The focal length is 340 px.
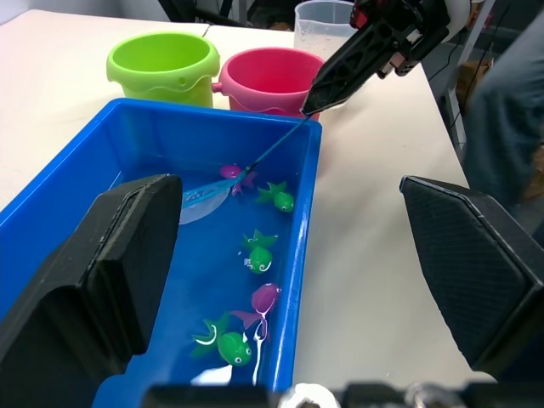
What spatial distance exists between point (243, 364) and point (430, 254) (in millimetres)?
136

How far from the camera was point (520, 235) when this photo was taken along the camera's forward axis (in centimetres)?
6.2

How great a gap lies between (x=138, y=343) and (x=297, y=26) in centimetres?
39.9

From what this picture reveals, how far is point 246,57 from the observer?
0.34 meters

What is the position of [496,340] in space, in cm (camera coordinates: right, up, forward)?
(4.2, -2.5, 6.1)

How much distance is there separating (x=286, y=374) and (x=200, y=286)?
0.13 meters

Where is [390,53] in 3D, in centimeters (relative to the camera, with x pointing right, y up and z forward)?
(6.9, 8.7, 19.1)

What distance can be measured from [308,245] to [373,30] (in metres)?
0.15

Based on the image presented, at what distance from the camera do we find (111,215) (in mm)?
65

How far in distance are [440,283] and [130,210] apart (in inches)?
2.78

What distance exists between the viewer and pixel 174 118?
291 mm

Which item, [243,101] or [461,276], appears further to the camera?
[243,101]

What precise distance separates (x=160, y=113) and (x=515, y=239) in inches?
11.12

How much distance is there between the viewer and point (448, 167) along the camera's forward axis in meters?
0.35

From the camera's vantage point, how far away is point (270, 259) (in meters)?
0.24

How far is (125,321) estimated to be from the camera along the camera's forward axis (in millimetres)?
64

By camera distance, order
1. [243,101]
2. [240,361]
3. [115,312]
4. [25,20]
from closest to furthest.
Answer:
[115,312] < [240,361] < [243,101] < [25,20]

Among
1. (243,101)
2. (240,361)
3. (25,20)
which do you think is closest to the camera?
(240,361)

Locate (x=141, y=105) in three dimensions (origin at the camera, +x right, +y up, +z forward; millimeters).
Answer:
(-111, 85, 289)

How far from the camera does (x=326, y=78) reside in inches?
8.13

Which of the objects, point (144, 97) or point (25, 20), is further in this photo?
point (25, 20)

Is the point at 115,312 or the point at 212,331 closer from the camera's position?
the point at 115,312

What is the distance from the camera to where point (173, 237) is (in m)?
0.10
